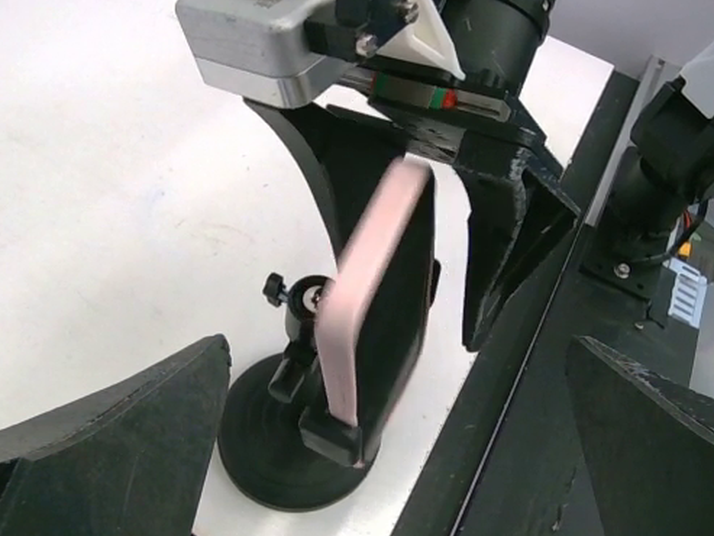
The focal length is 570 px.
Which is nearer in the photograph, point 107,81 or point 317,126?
point 317,126

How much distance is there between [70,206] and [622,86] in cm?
63.1

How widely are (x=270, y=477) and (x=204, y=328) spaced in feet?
0.408

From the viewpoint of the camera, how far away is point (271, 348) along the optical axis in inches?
17.00

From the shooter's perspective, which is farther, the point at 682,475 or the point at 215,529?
the point at 215,529

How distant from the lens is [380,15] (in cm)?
14.8

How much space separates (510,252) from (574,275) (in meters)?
0.309

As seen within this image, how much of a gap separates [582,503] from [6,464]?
0.400 m

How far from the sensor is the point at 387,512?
37.5 centimetres

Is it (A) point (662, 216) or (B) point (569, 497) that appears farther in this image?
(A) point (662, 216)

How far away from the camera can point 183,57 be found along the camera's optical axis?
0.604 meters

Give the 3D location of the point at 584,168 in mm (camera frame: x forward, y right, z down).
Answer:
(596, 245, -107)

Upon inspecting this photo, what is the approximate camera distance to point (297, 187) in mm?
524

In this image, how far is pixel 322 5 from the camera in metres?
0.144

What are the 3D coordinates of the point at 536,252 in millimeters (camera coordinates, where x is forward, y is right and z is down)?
(246, 79, -7)

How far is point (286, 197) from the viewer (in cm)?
51.6

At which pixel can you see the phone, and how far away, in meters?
[378,287], 0.186 meters

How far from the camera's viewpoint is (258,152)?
1.780ft
